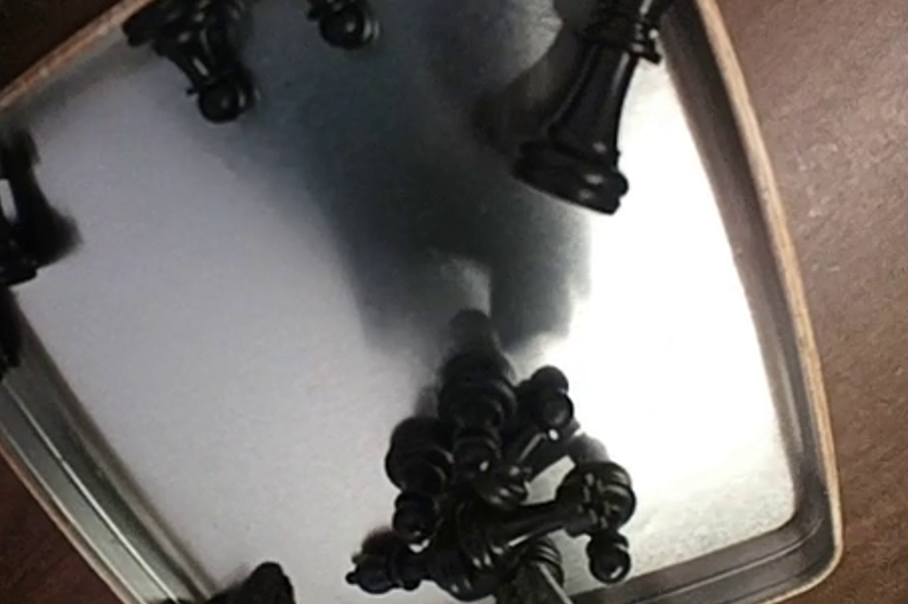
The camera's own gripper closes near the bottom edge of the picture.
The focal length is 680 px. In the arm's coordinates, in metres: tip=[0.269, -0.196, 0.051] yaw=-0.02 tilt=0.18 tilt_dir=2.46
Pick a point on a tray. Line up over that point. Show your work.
Tray: at (250, 291)
Where the gripper would land: (423, 473)
Offset right in the image ≈ -0.036 m
Offset up in the image ≈ 0.031 m
Image right, in the arm's axes = (cos(yaw), sin(yaw)) = (cos(-0.02), sin(-0.02)) = (1.000, -0.020)
Image up, in the arm's axes = (-sin(yaw), cos(yaw)) = (0.020, 1.000)
Move = offset right × image right + offset up × image up = -0.036 × (1.000, -0.020) + 0.031 × (0.020, 1.000) = (-0.035, 0.032) m
New position = tip + move = (0.269, -0.196) + (-0.035, 0.032) = (0.234, -0.164) m
Distance to move = √((-0.035)² + 0.032²) = 0.047 m
Lined up before moving (within 0.02 m)? 0.047 ≥ 0.02, so no
